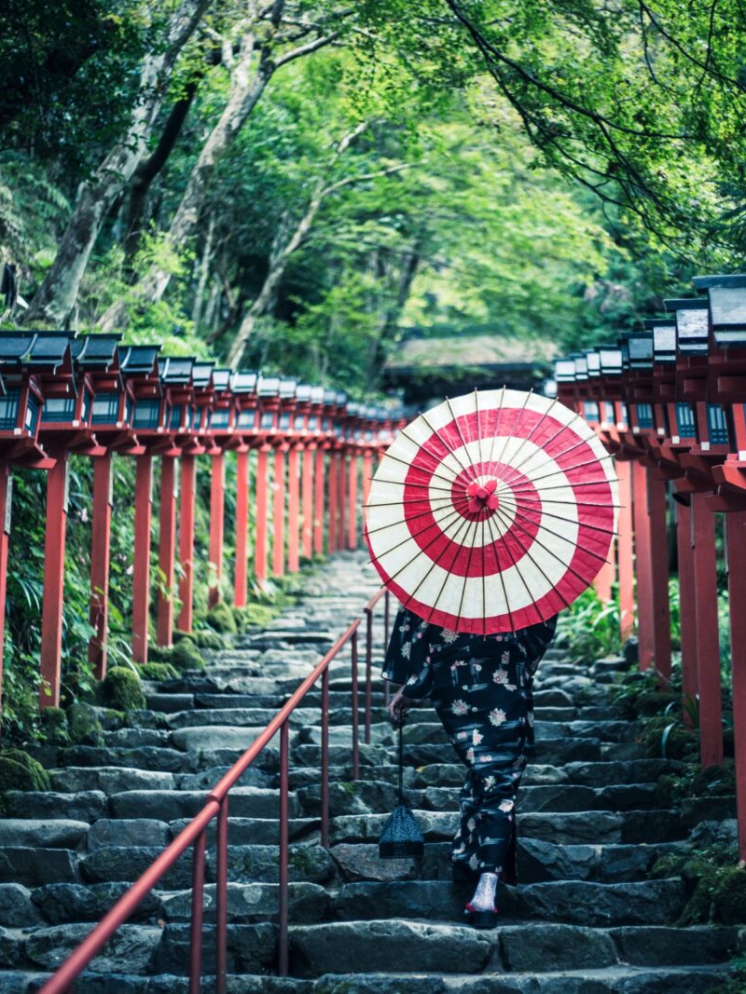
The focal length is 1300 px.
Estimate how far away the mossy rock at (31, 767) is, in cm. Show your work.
Endpoints: (6, 748), (49, 790)
True size ≈ 37.9 cm
Size in pixels = √((49 − 6)² + (790 − 748)²) = 60 px
Depth = focal length × true size / size in pixels = 1300 × 37.9 / 60 = 821.2 cm
